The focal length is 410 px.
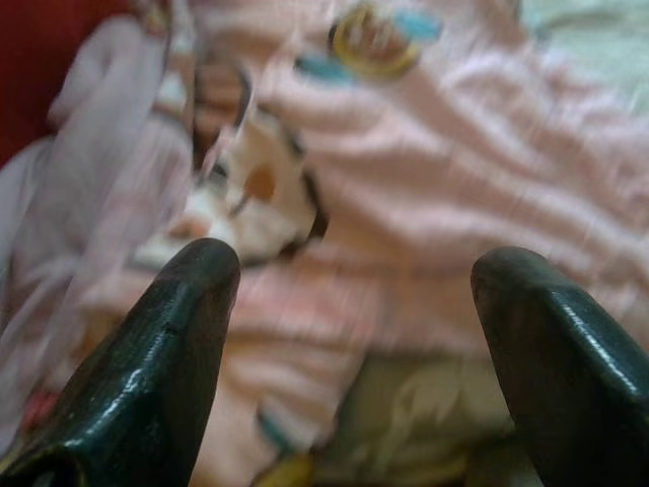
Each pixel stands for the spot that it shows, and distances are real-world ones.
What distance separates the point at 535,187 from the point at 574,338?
23.2cm

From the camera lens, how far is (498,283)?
88mm

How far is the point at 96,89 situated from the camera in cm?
35.2

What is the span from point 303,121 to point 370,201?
0.07m

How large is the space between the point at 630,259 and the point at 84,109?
0.41 m

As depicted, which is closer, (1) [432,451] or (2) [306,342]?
(2) [306,342]

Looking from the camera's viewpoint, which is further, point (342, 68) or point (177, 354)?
point (342, 68)

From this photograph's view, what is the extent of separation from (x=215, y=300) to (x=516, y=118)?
291 mm

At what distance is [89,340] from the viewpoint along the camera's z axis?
0.807 ft

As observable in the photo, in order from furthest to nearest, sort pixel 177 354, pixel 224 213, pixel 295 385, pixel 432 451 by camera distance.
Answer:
pixel 432 451 → pixel 224 213 → pixel 295 385 → pixel 177 354

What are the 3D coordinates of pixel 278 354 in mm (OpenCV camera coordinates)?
(-27, 66, 241)

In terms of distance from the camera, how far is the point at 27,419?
24.6cm

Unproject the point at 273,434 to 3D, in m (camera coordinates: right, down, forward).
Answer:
(-0.028, 0.107, 0.227)

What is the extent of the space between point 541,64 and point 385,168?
180 millimetres

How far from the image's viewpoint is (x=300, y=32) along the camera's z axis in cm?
32.0

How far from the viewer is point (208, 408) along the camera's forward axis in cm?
8.3

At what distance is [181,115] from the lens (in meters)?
0.36

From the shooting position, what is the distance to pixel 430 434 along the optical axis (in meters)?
0.28

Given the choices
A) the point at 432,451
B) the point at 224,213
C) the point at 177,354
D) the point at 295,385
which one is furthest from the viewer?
the point at 432,451

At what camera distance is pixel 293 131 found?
0.27 meters

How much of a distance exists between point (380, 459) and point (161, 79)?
0.39 metres

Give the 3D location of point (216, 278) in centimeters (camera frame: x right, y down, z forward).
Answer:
(-2.2, 0.7, 8.4)

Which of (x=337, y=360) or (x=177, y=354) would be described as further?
(x=337, y=360)
